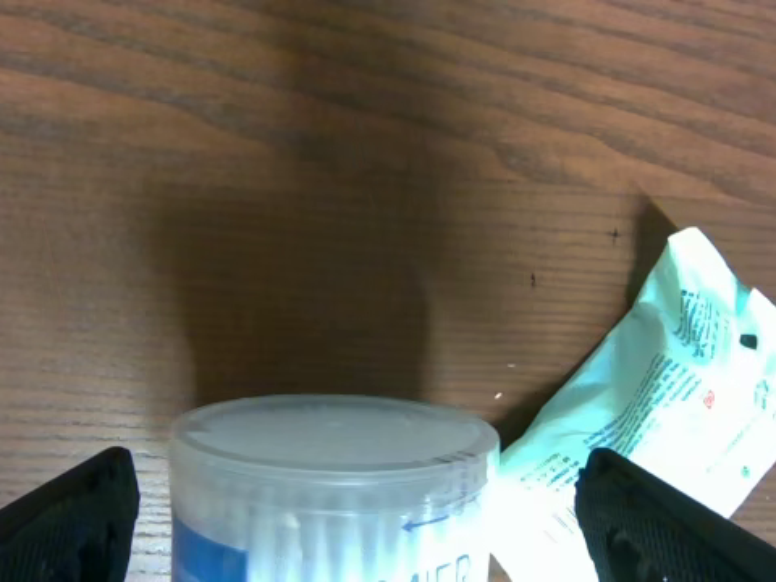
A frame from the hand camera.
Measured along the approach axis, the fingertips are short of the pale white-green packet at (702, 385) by 60 mm.
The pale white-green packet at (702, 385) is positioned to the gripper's right.
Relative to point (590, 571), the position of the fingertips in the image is higher.
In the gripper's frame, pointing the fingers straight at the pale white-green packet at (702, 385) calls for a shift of 107 mm to the right and 24 mm down.
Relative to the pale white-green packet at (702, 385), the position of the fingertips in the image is lower.
